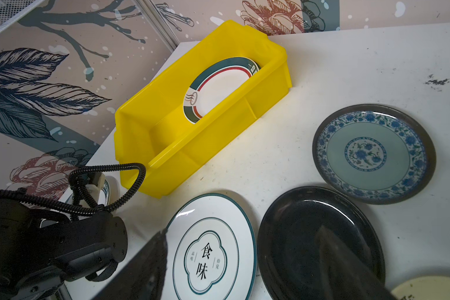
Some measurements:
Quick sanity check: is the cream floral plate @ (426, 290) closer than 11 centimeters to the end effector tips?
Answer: no
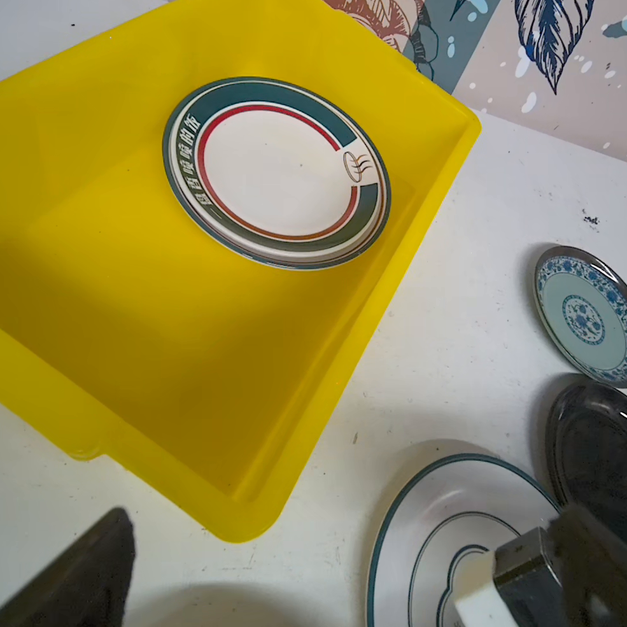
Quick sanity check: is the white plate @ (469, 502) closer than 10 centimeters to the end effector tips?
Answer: no
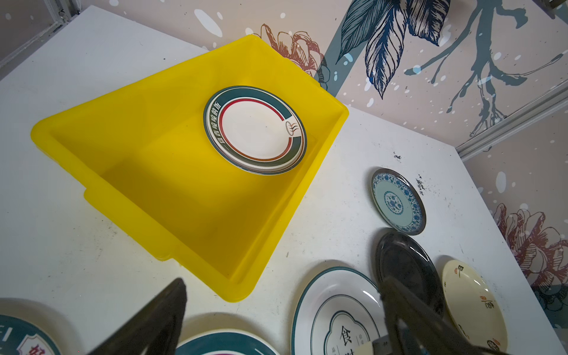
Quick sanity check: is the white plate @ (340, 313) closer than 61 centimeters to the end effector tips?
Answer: yes
